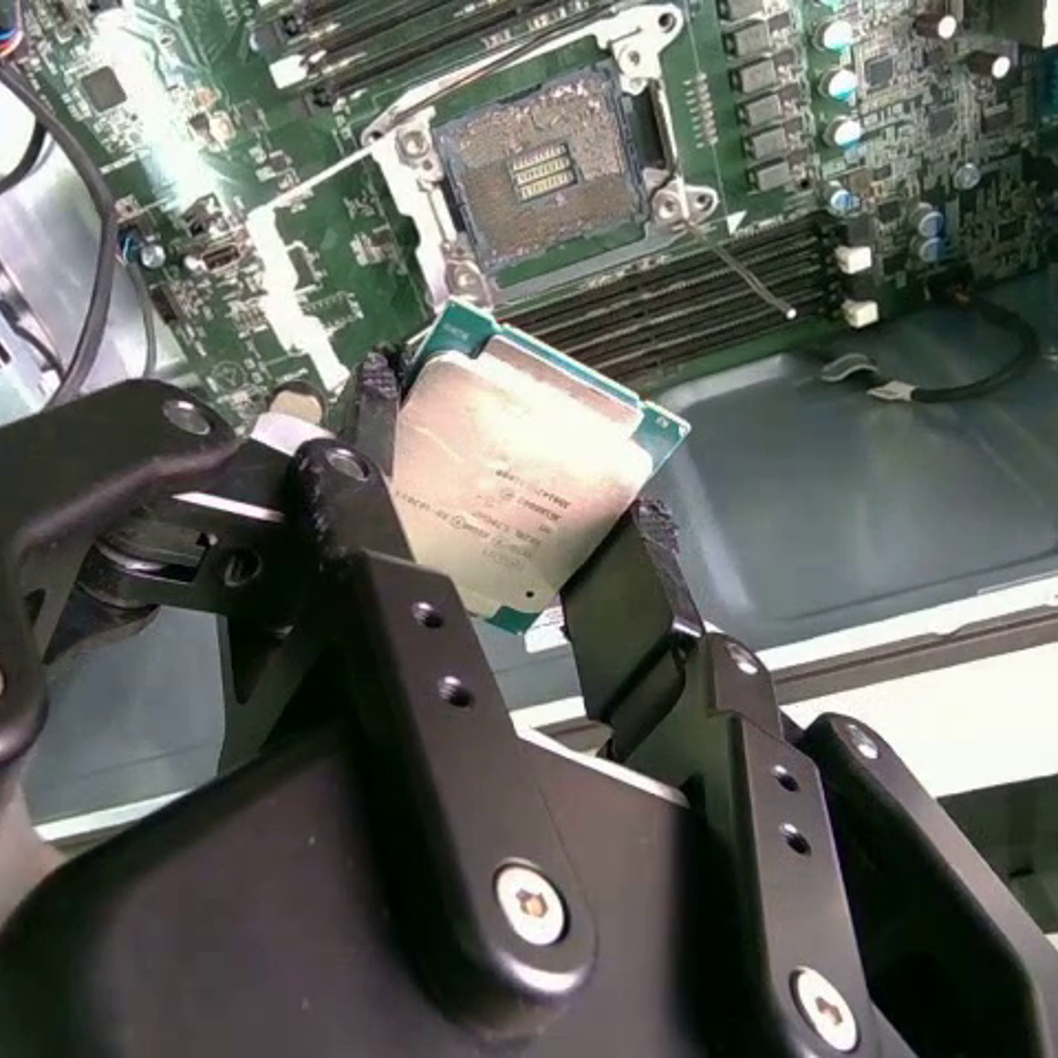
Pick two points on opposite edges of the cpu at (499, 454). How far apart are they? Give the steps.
True span ~ 4.5 cm
Endpoints: (400, 374), (603, 537)
Apparent span = sqrt((603 - 400)**2 + (537 - 374)**2) = 260 px
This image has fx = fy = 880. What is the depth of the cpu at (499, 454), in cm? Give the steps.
Depth = focal length * true span / apparent span = 880 * 4.5 / 260 = 15.2 cm
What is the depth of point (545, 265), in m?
0.300
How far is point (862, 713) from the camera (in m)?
0.210
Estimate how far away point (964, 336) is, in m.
0.287
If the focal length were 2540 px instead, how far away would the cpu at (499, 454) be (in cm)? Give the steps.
Depth = focal length * true span / apparent span = 2540 * 4.5 / 260 = 44.0 cm
